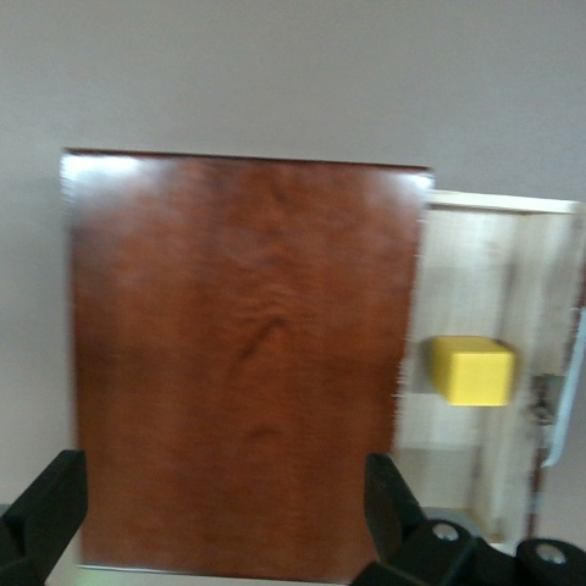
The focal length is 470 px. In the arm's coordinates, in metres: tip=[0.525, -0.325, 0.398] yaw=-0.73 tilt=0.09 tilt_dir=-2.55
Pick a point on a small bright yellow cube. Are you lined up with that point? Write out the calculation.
Small bright yellow cube: at (473, 369)
Spot straight below the gripper: (247, 336)
Offset right in the picture ≈ 0.190 m
Offset up in the picture ≈ -0.043 m
Picture right, in the arm's axes = (cos(yaw), sin(yaw)) = (cos(-0.73), sin(-0.73)) = (0.745, -0.667)
Picture up, in the arm's axes = (-sin(yaw), cos(yaw)) = (0.667, 0.745)
Move = offset right · picture right + offset up · picture up = 0.190 · (0.745, -0.667) + (-0.043) · (0.667, 0.745) = (0.113, -0.159) m
Goal = tip + move = (0.525, -0.325) + (0.113, -0.159) = (0.638, -0.484) m
Distance to move = √(0.113² + (-0.159)²) = 0.195 m
Lined up (within 0.02 m)? 0.195 ≥ 0.02, so no
